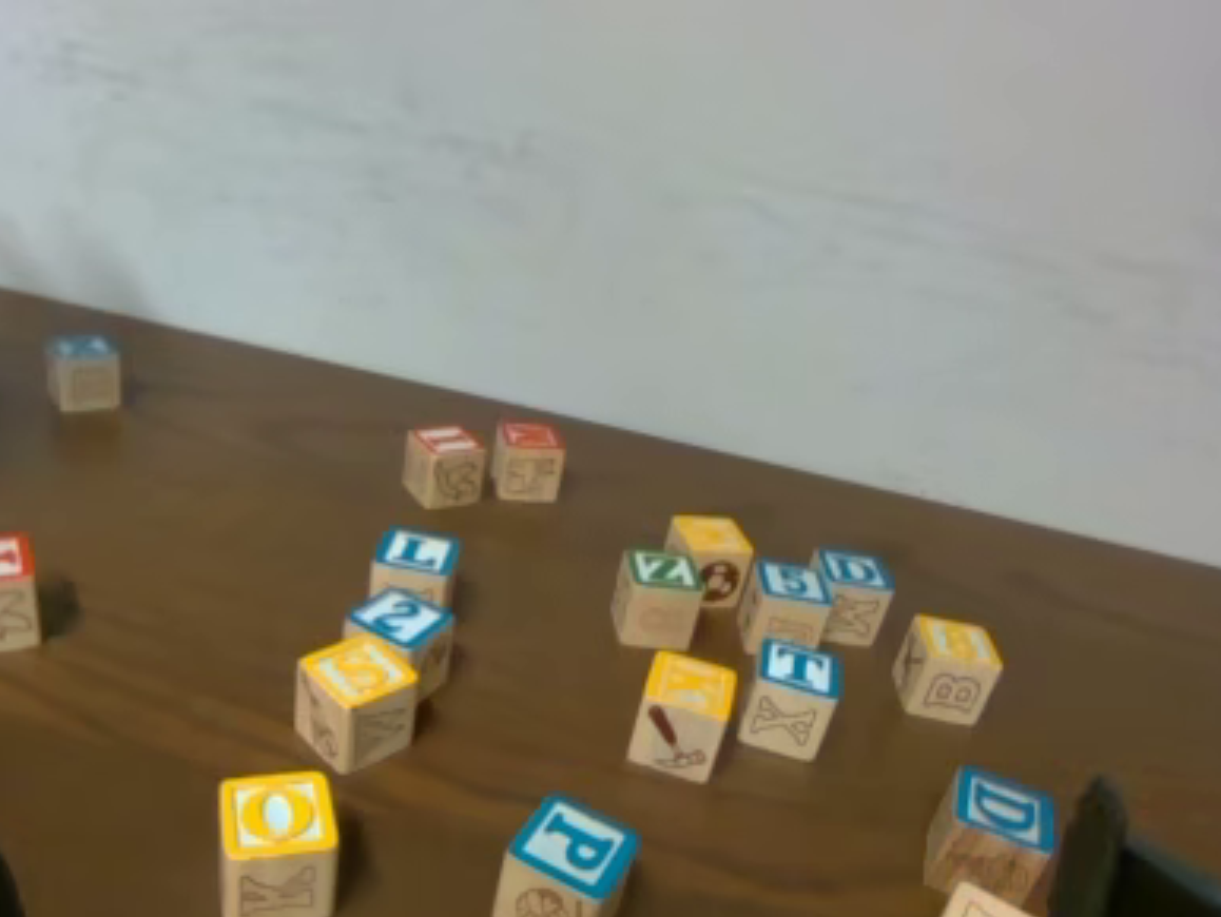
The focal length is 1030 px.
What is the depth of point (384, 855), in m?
0.312
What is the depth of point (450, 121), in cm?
55.8
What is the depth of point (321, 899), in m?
0.282
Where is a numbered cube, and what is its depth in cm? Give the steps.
Location: (564, 867)
Edges: (507, 852), (618, 907)
Span in pixels = sqrt((618 - 507)^2 + (907 - 852)^2) = 124 px
True span: about 3.3 cm
Distance = focal length * true span / span in pixels = 1030 * 3.3 / 124 = 27.4 cm
